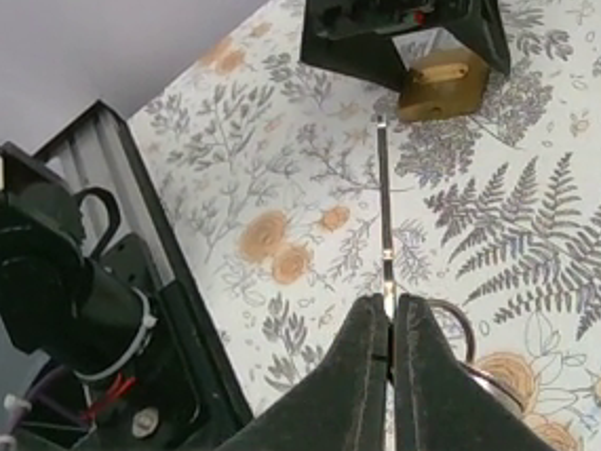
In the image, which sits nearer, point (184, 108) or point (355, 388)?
point (355, 388)

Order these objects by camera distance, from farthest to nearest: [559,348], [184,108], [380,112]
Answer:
1. [184,108]
2. [380,112]
3. [559,348]

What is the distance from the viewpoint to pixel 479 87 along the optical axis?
1.634 ft

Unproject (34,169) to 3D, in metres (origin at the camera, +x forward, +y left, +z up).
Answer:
(0.490, 0.149, 0.032)

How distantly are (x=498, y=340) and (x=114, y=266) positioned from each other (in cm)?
32.2

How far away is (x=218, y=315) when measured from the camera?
0.530 meters

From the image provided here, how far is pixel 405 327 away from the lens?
0.124 meters

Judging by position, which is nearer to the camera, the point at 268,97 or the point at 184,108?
the point at 268,97

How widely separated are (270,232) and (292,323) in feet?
0.265

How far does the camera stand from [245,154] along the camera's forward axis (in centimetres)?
61.7

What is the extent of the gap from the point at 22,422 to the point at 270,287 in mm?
204

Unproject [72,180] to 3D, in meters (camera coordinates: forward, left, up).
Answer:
(0.753, 0.197, 0.040)

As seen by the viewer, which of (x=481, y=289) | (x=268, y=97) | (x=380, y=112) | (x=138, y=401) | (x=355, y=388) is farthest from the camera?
(x=268, y=97)

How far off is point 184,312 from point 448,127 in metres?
0.208

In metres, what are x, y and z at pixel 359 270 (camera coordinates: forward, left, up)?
(0.480, -0.035, -0.026)

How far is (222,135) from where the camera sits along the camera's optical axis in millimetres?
652

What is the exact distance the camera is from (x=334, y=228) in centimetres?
51.4

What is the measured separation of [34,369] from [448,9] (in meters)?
0.388

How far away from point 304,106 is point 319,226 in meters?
0.124

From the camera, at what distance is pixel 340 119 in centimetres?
57.4

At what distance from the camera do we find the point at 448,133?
501 mm

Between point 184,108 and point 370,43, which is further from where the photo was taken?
point 184,108

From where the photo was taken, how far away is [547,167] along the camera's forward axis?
441 mm
